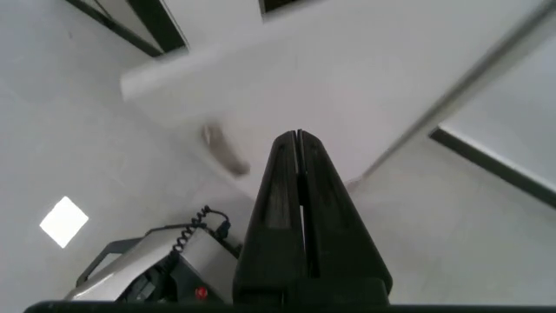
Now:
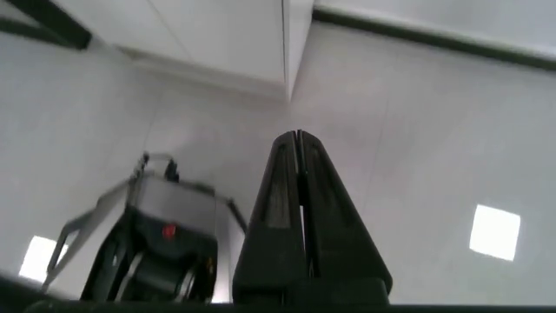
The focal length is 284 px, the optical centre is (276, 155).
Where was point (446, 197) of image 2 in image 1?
out of view
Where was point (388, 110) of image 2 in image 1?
[466, 273]
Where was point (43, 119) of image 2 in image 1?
[137, 149]
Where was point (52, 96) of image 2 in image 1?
[153, 134]
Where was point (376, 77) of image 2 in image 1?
[462, 233]
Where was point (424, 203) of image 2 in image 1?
out of view
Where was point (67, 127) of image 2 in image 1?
[153, 164]
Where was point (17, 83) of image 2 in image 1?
[132, 113]
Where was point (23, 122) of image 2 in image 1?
[122, 145]
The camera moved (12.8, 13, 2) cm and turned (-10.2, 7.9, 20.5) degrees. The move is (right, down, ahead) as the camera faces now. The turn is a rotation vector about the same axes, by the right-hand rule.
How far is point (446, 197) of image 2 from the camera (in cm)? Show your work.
In image 1: out of view, so can't triangulate
Estimated depth ~ 82.0 cm
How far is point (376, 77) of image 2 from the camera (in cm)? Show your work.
In image 1: (462, 233)
Lens distortion: small
Corrected for the turn = (462, 233) rotated by (10.2, -7.9, -20.5) degrees = (414, 121)
Disparity in y = 121 - 77 = 44 px
Pixels from centre = 121 - 155 = -34 px
Depth = (focal length * move down - pixels from centre * move ahead) / disparity = (284 * 13 - (-34) * 2) / 44 = (3692 - (-68)) / 44 = 3760 / 44 = 85.5 cm
